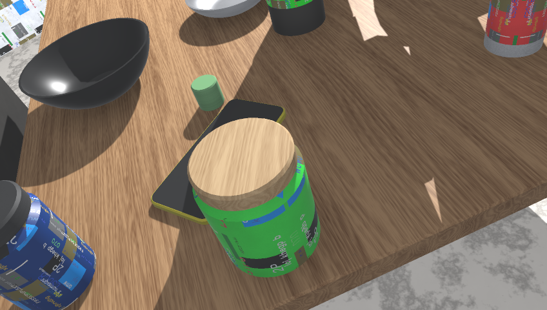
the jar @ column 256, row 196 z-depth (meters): 0.25
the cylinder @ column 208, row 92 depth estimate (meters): 0.46
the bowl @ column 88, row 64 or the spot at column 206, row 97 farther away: bowl @ column 88, row 64
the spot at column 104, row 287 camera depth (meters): 0.35
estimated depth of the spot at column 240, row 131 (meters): 0.28
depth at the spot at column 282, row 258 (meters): 0.29
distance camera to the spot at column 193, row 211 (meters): 0.37
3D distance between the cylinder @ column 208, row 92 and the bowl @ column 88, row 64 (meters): 0.25
